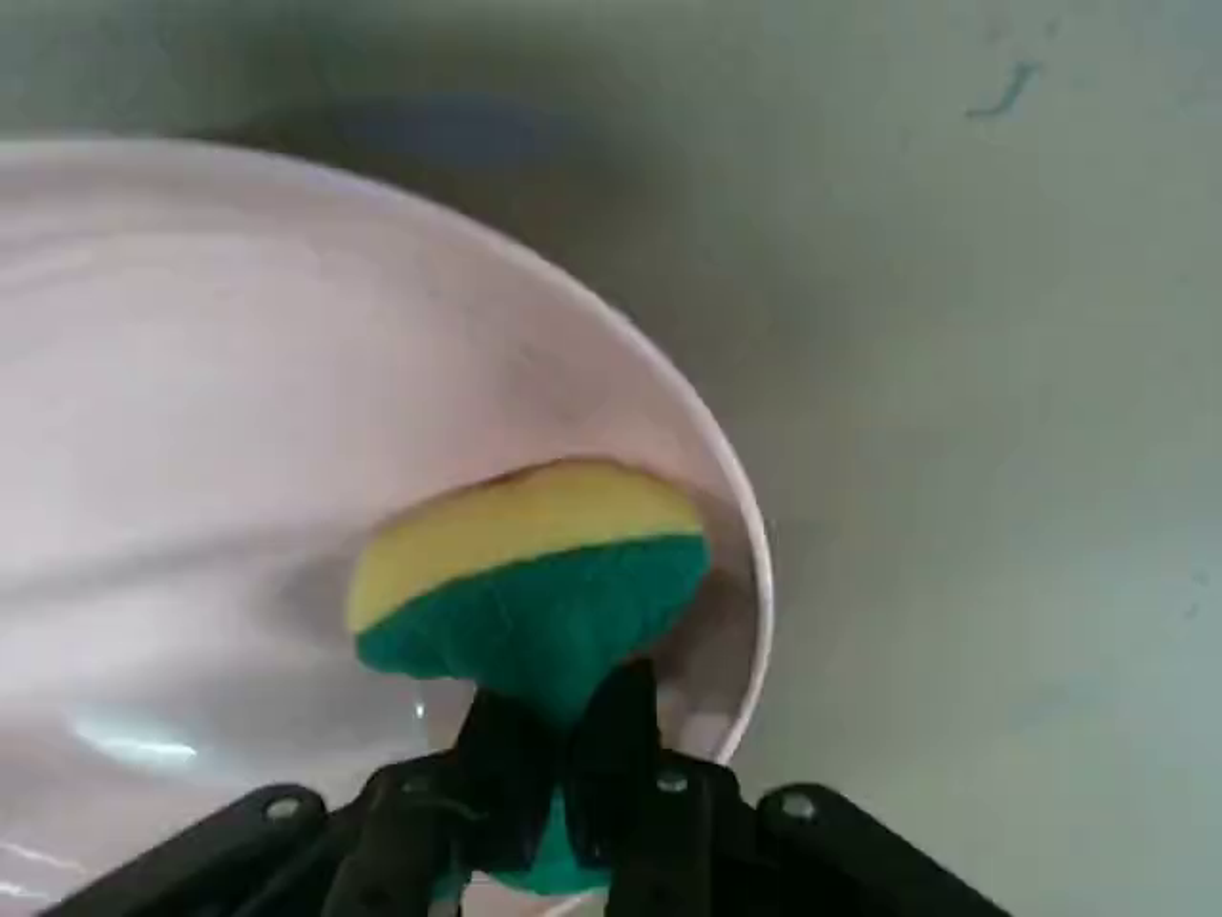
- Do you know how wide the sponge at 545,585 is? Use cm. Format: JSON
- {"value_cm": 6.0}
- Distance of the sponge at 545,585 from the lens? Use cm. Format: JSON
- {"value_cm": 13.7}
